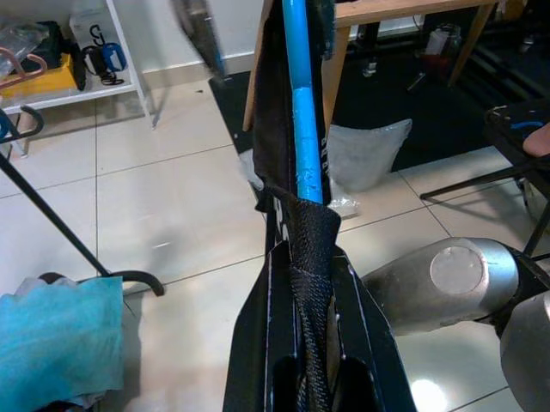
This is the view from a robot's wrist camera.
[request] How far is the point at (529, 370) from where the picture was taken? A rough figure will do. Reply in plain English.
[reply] Close to 28 cm.
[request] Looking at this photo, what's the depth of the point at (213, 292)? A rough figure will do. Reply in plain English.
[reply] Around 98 cm.
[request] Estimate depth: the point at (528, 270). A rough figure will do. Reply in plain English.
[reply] Roughly 31 cm.
